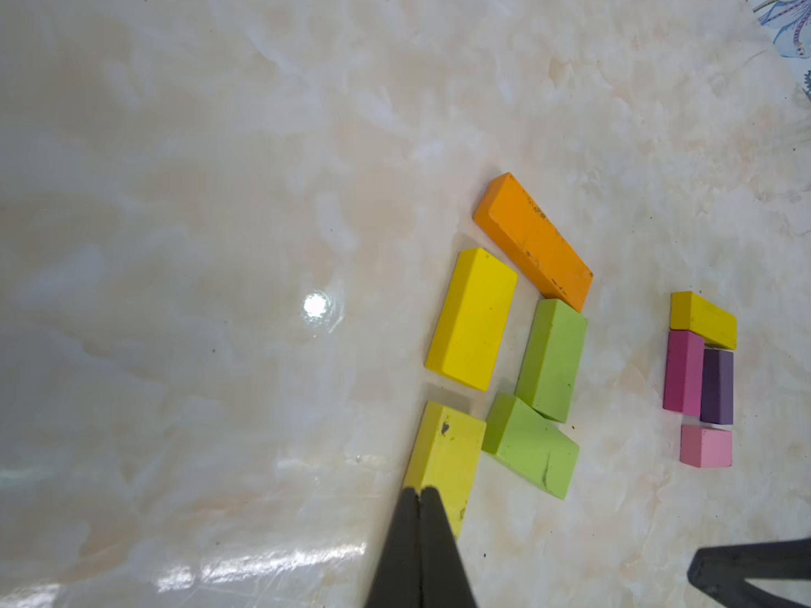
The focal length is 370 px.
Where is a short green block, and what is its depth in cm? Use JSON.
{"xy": [526, 443], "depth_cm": 18.8}
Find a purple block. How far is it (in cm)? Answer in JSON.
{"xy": [716, 390], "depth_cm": 31.5}
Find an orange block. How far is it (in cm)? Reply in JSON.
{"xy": [511, 219], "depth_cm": 19.2}
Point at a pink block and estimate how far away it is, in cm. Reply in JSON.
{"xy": [705, 443], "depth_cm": 29.5}
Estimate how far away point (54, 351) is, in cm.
10.9
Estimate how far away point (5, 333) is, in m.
0.10
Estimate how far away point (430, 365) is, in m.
0.17
